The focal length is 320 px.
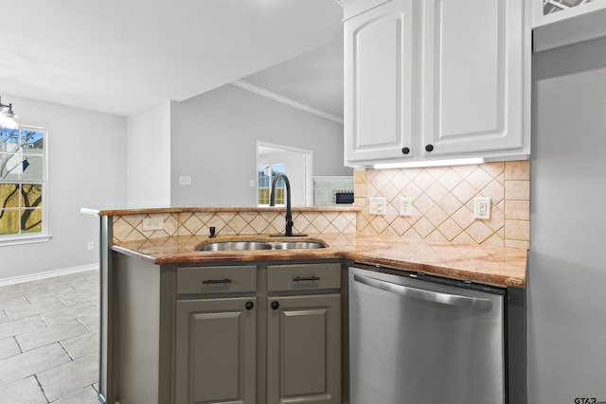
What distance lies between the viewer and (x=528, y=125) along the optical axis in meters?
1.35

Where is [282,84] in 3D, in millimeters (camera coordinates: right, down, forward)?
(-313, -1807, 4984)

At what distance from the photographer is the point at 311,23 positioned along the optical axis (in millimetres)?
2588

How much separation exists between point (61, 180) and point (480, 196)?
537cm

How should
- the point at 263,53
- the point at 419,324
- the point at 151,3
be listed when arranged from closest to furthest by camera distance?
the point at 419,324
the point at 151,3
the point at 263,53

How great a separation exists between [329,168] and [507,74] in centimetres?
560

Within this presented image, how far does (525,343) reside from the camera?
1080 mm

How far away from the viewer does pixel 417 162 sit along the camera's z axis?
165 centimetres

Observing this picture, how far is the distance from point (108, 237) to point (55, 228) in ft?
12.6

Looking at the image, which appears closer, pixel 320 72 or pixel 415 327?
pixel 415 327

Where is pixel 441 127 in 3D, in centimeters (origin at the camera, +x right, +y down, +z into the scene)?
(66, -36, 154)

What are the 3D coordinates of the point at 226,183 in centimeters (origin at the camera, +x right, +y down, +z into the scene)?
(-115, -28, 487)

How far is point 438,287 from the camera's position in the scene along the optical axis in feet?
4.01

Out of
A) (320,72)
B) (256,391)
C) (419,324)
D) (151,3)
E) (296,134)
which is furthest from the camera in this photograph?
(296,134)

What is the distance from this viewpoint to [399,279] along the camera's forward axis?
132cm

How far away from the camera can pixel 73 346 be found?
2518 mm

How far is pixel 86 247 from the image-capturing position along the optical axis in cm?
501

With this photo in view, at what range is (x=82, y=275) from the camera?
184 inches

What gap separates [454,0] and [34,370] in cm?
332

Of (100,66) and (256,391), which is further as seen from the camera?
(100,66)

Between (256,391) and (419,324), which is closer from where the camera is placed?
(419,324)

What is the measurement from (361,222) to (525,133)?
1096mm

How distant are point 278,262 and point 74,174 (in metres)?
4.73
